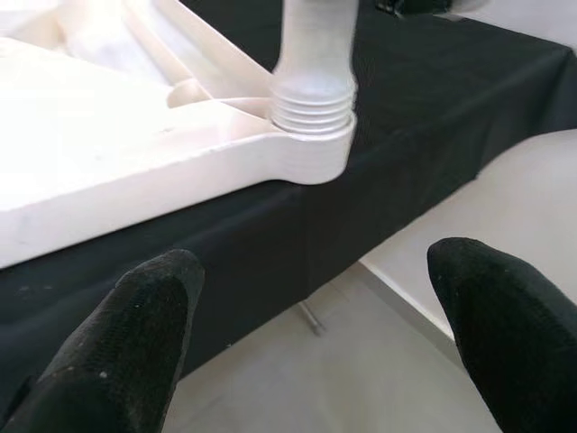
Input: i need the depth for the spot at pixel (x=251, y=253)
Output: Its depth is about 0.248 meters.
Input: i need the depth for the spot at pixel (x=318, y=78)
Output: Its depth is about 0.215 meters.
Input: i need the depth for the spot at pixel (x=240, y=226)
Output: Its depth is about 0.239 meters.
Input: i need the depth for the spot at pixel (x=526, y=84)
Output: Its depth is about 0.417 meters.
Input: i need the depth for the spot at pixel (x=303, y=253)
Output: Its depth is about 0.284 meters.
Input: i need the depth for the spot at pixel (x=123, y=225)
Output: Its depth is about 0.221 meters.
